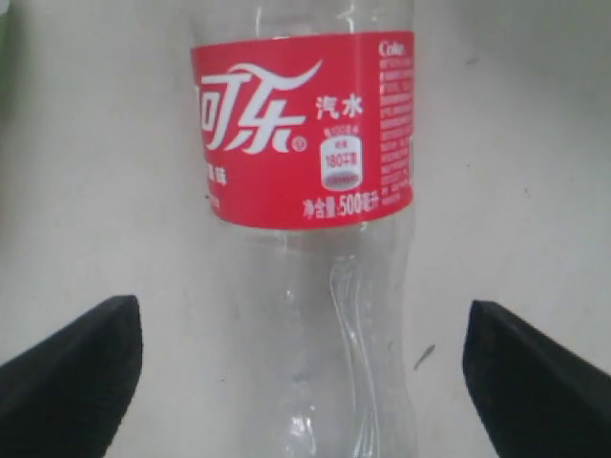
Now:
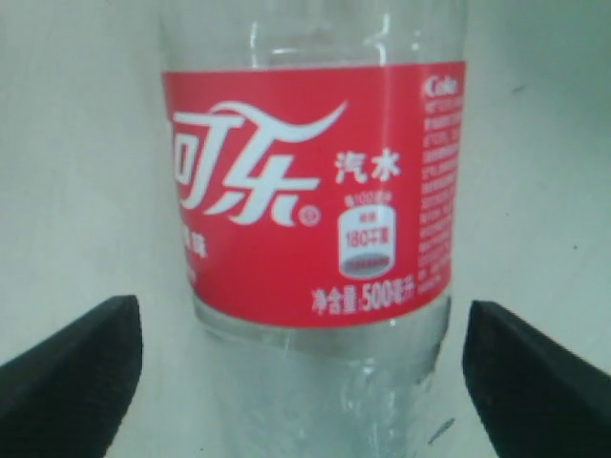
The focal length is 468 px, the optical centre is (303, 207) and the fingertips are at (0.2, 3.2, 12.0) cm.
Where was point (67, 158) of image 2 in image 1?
[112, 128]
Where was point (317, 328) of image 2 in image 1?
[307, 229]
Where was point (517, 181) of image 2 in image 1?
[474, 139]
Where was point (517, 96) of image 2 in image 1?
[470, 68]
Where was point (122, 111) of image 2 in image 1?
[157, 85]
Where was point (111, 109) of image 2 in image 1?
[147, 83]
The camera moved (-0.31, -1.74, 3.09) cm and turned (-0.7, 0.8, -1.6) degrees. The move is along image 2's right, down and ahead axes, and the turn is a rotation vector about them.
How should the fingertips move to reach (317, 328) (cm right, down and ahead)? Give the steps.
Same point in image 1: (307, 229)
Lens distortion: small
With the camera's turn undone = (307, 229) rotated by (0.7, -0.8, 1.6) degrees = (300, 223)
Shift in y = 223 - 328 = -105 px
Pixels from centre = 223 - 207 = 16 px
Depth = (focal length × move down - pixels from centre × move ahead) / shift = (468 × (-1.74) - 16 × 3.09) / (-105) = (-814.32 - 49.44) / (-105) = -863.76 / (-105) = 8.2 cm
Right of the camera = (x - centre x) × depth / focal length = (317 - 303) × 8.2 / 468 = 0.2 cm
Down from the camera = (y - centre y) × depth / focal length = (328 - 207) × 8.2 / 468 = 2.1 cm
Offset = (right, down, depth) - fingertips = (0.2, 2.1, 8.2) - (0.2, 3.2, 12.0) = (0.0, -1.1, -3.8) cm
Would closing now pinch that exact spot? no
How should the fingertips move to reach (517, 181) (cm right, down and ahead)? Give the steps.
Same point in image 1: (474, 139)
Lens distortion: small
With the camera's turn undone = (474, 139) rotated by (0.7, -0.8, 1.6) degrees = (469, 138)
Shift in x = 469 - 517 = -48 px
Pixels from centre = 469 - 303 = 166 px
Depth = (focal length × move right - pixels from centre × move ahead) / shift = (468 × (-0.31) - 166 × 3.09) / (-48) = (-145.08 - 512.94) / (-48) = -658.02 / (-48) = 13.7 cm
Right of the camera = (x - centre x) × depth / focal length = (517 - 303) × 13.7 / 468 = 6.3 cm
Down from the camera = (y - centre y) × depth / focal length = (181 - 207) × 13.7 / 468 = -0.8 cm
Offset = (right, down, depth) - fingertips = (6.3, -0.8, 13.7) - (0.2, 3.2, 12.0) = (6.1, -4.0, 1.7) cm
Would closing now pinch that exact spot? no
